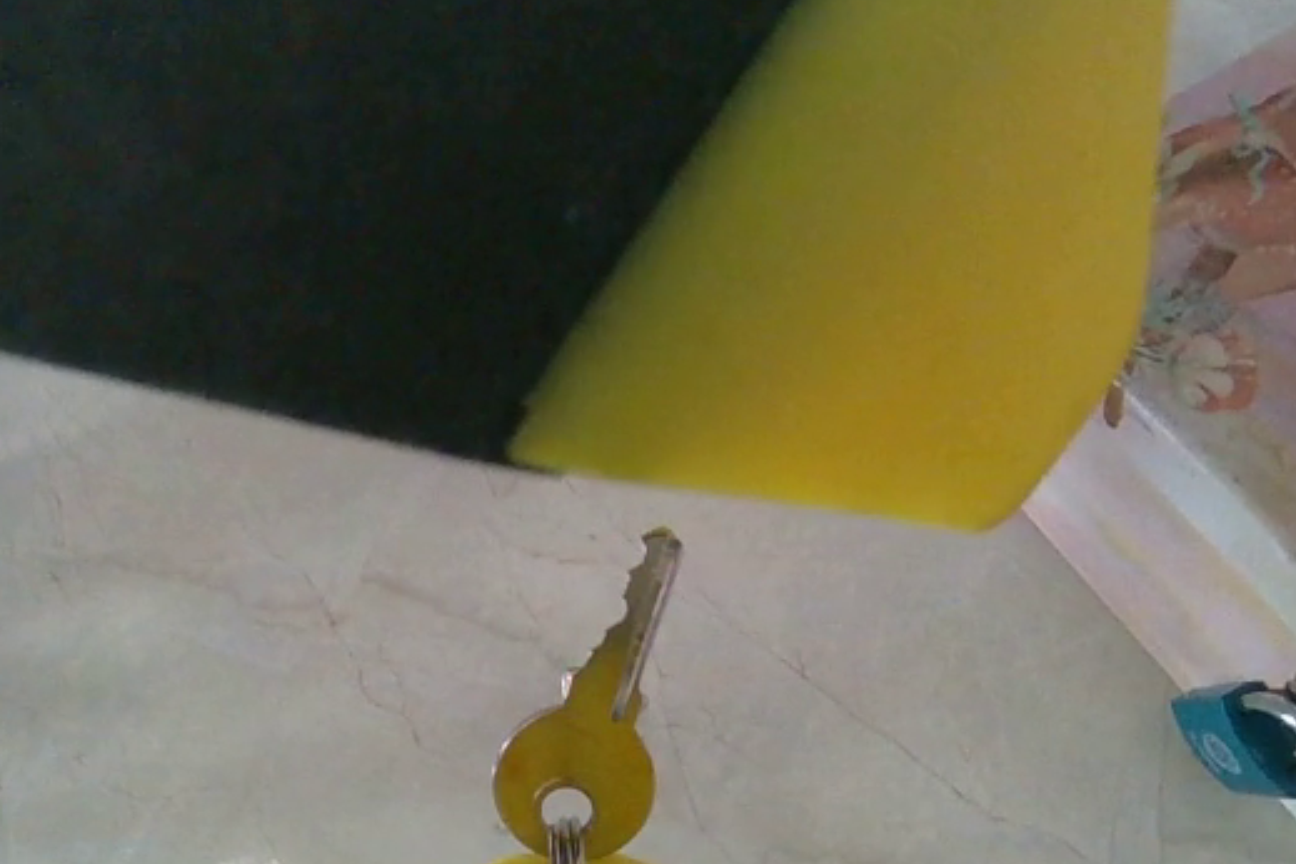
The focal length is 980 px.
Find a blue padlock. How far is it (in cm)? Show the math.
Location: (1247, 750)
Edge pixels: (1213, 688), (1267, 795)
Size in the image = sqrt((1267 - 1213)**2 + (795 - 688)**2) = 120 px
Real size ~ 2.4 cm
Depth = focal length * real size / size in the image = 980 * 2.4 / 120 = 19.6 cm
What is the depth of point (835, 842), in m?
0.253
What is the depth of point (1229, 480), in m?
0.180
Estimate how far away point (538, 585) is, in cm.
30.5
